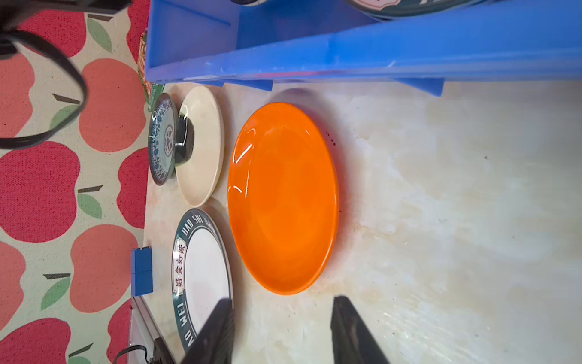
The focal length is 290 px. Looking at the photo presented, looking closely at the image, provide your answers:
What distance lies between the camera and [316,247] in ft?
0.74

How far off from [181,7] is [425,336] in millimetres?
325

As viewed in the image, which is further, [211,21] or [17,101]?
[17,101]

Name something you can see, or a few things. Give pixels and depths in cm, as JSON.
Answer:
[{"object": "orange plate", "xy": [281, 197], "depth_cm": 26.1}]

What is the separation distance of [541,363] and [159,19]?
34.9cm

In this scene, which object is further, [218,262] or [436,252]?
[218,262]

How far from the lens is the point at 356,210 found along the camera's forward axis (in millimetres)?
207

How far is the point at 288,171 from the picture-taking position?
0.25m

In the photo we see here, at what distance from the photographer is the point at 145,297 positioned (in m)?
0.61

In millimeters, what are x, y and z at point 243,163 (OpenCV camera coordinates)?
(-48, -19, 290)

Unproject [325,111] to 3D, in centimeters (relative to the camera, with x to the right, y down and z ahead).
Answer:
(2.8, -5.3, 22.6)

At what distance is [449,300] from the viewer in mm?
164

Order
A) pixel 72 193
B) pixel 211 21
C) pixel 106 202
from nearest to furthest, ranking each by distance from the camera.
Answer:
1. pixel 211 21
2. pixel 72 193
3. pixel 106 202

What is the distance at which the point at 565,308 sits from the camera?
0.426ft

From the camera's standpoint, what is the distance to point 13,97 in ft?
1.64

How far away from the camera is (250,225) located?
290 millimetres

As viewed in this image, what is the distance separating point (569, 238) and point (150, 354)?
2.128 ft

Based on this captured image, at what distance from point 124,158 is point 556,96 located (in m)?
0.71
